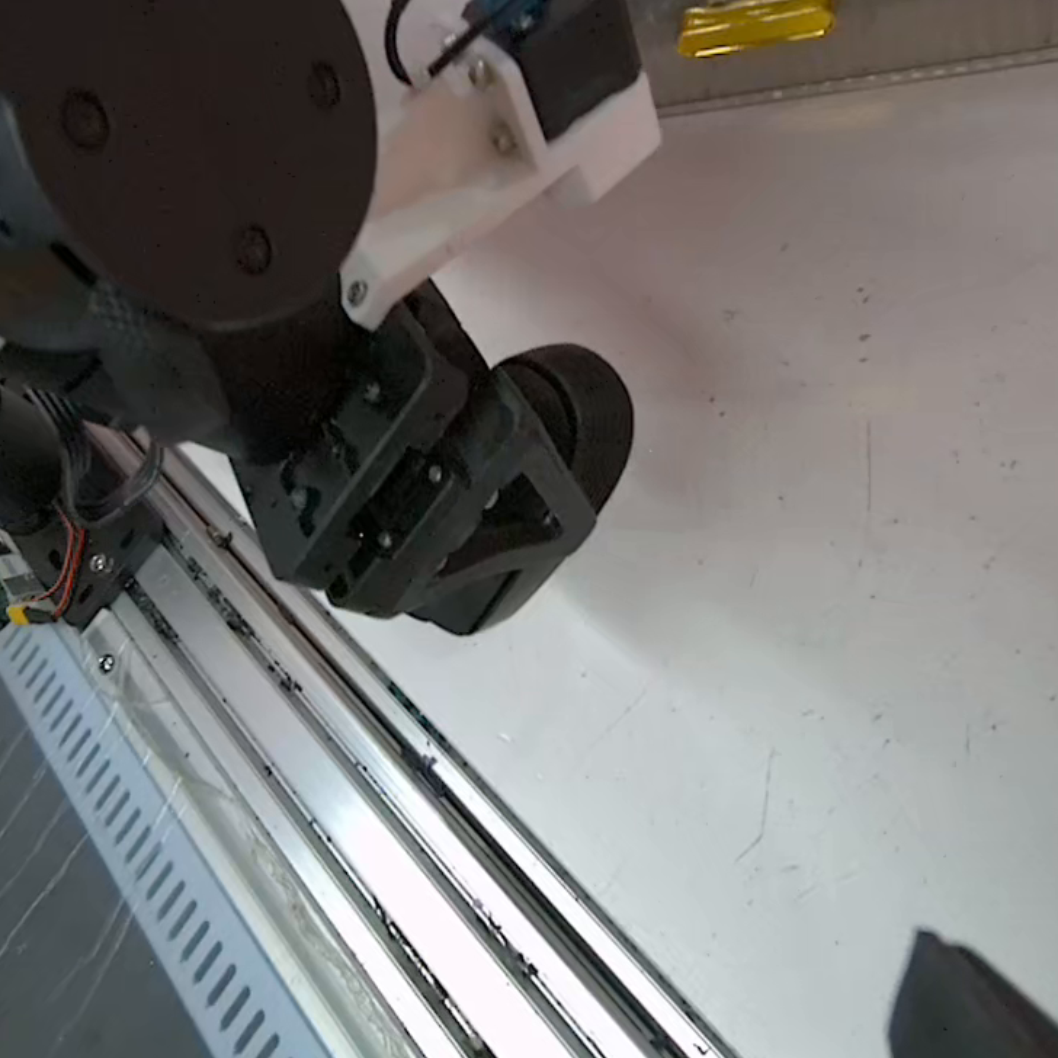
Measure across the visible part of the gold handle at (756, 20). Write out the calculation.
Actual size ~ 4.9 cm
Edges: (679, 35), (834, 7)
Size in pixels = sqrt((834 - 679)**2 + (35 - 7)**2) = 158 px
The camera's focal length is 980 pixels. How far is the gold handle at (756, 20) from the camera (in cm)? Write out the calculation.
Depth = focal length * actual size / size in pixels = 980 * 4.9 / 158 = 30.4 cm
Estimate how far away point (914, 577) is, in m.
0.348
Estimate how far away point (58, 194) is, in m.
0.126
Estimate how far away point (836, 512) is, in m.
0.369
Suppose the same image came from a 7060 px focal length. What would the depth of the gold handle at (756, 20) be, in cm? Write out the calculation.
Depth = focal length * actual size / size in pixels = 7060 * 4.9 / 158 = 218.9 cm
